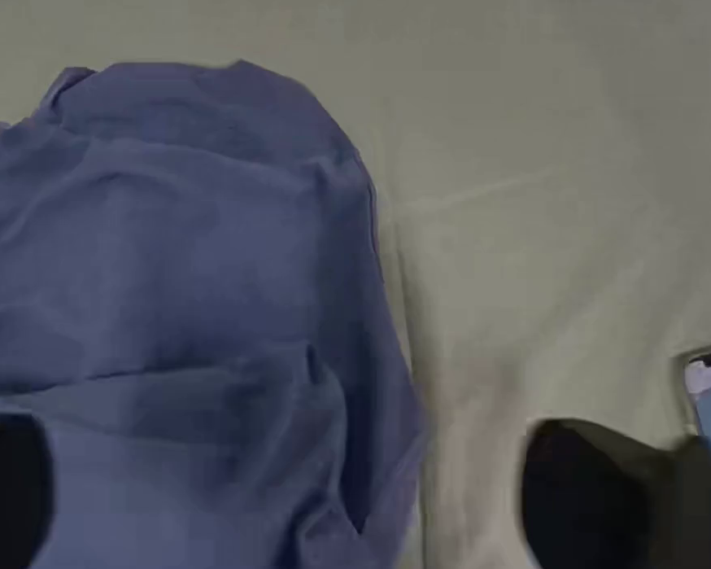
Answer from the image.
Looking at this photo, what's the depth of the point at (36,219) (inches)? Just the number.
9.0
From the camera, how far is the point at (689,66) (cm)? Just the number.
32.5
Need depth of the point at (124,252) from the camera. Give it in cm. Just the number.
22.4
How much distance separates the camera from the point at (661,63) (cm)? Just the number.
32.7
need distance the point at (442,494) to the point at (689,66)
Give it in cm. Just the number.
41.3
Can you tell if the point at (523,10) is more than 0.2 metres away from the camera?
Yes.
